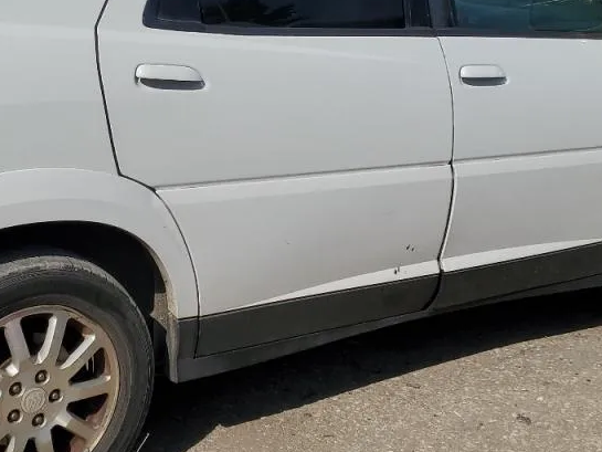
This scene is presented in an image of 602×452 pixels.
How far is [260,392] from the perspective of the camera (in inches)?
153

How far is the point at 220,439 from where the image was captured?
352cm

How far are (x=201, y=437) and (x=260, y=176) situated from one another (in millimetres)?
945

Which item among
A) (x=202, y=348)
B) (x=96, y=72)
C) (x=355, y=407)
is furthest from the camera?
(x=355, y=407)

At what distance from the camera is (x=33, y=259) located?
9.02 ft

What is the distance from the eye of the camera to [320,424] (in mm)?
3662

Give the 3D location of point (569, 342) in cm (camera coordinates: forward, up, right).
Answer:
(453, -46, 106)

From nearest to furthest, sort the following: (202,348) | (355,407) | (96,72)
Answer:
1. (96,72)
2. (202,348)
3. (355,407)

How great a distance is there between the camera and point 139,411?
3.09 meters

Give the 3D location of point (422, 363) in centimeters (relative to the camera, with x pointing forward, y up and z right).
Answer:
(423, -51, 45)

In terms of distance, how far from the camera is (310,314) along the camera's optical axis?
3406 mm

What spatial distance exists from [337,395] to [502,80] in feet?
4.00

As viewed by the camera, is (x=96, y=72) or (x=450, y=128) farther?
(x=450, y=128)

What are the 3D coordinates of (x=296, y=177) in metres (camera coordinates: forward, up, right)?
(3.17, 0.14, -0.01)

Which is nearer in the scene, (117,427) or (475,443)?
(117,427)

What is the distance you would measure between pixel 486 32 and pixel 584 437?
135 cm

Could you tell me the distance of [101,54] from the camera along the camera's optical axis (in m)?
2.73

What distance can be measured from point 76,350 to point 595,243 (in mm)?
2153

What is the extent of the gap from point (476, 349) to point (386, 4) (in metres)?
1.57

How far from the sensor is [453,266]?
3.74 meters

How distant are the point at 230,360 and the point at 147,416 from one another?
0.47m

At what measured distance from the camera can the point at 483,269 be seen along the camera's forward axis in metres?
3.83
